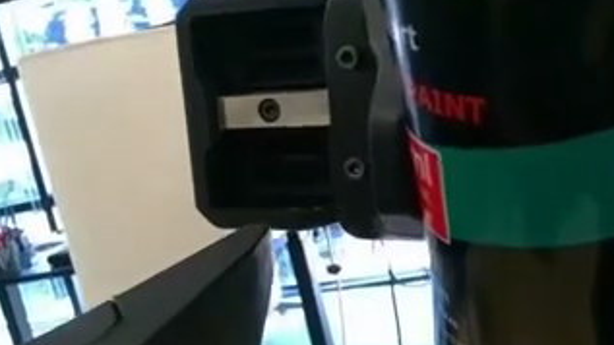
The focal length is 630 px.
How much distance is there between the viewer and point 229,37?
158 mm

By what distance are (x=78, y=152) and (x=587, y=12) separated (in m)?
0.48

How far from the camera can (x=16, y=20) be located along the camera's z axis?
3428 mm

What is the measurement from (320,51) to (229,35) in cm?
2.3

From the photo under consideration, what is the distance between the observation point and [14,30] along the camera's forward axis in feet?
11.34

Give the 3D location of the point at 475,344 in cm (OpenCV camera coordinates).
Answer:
(2.1, 2.2, 7.8)

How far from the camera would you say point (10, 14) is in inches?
134.85

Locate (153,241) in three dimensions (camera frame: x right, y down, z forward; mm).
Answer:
(-114, 52, 500)

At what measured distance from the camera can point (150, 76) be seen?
1.569 feet

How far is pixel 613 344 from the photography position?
7.5 centimetres

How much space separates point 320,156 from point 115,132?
361 mm

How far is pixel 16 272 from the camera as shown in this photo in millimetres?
2393

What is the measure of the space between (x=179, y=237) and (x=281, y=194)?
34.8cm

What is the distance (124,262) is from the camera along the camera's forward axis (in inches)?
20.02

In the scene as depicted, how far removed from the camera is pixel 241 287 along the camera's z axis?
8.8 cm

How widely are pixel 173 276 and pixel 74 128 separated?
44.3 cm

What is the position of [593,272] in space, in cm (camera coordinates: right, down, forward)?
(3.4, 1.2, 7.1)
